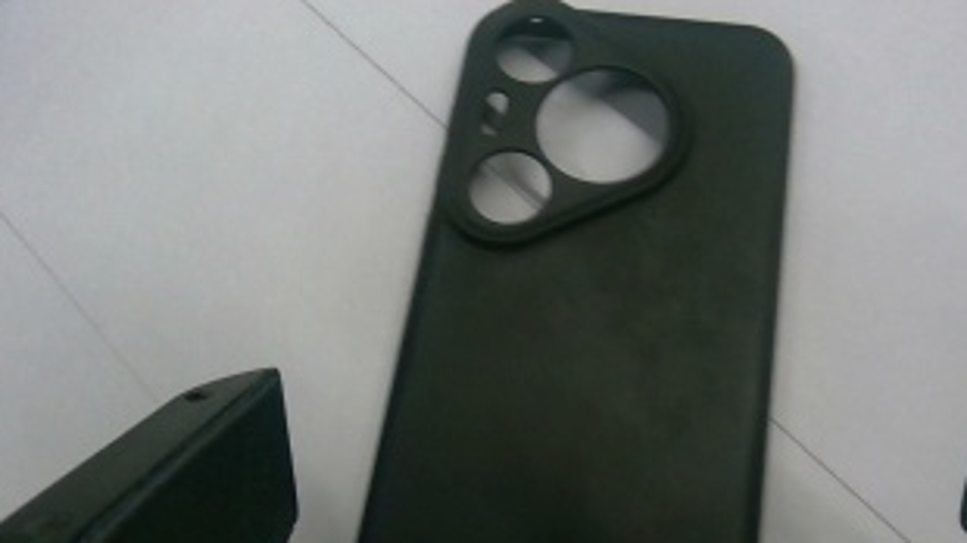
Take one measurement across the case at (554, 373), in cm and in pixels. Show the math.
True size ≈ 7.7 cm
Edge pixels: (399, 361), (769, 390)
Size in pixels = √((769 - 399)² + (390 - 361)²) = 371 px
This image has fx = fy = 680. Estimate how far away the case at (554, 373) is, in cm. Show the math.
Distance = focal length · true size / size in pixels = 680 · 7.7 / 371 = 14.1 cm
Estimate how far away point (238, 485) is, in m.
0.079
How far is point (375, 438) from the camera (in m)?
0.146
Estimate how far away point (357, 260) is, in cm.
15.7
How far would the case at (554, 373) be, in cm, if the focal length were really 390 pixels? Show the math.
Distance = focal length · true size / size in pixels = 390 · 7.7 / 371 = 8.1 cm
